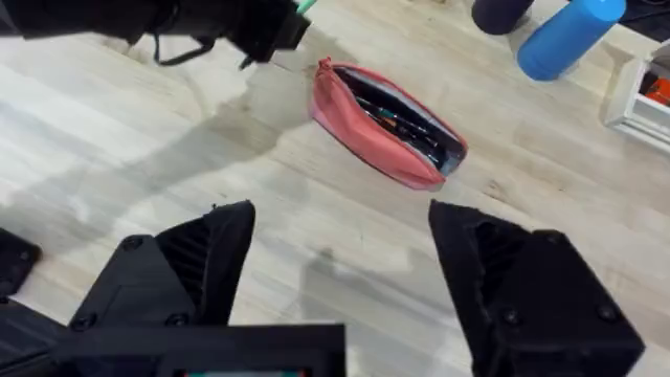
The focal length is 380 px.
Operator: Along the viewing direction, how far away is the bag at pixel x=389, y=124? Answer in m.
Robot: 0.507 m.
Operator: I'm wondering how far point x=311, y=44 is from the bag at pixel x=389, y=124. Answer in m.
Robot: 0.192 m.
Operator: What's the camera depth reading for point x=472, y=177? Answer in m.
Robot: 0.563 m.
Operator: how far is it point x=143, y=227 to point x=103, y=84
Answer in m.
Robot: 0.222 m.
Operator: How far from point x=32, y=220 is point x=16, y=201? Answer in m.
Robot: 0.036 m.
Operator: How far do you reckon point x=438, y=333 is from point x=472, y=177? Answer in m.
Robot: 0.226 m.
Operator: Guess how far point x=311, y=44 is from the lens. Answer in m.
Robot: 0.588 m.
